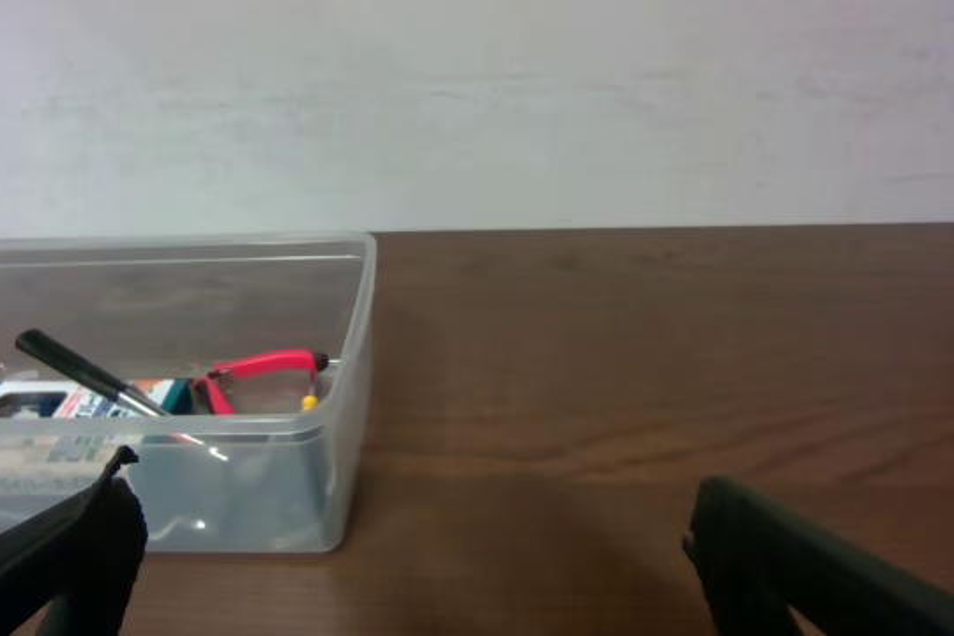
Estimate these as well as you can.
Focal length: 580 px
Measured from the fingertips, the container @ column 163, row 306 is 36.3 cm away.
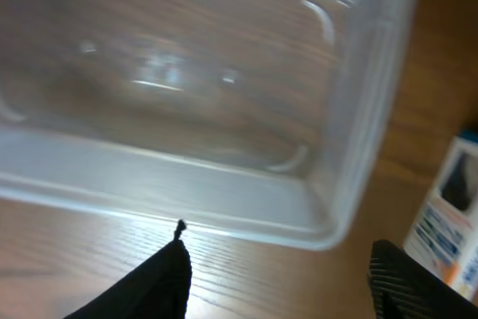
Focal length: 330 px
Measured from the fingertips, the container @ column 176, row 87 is 22.2 cm away.
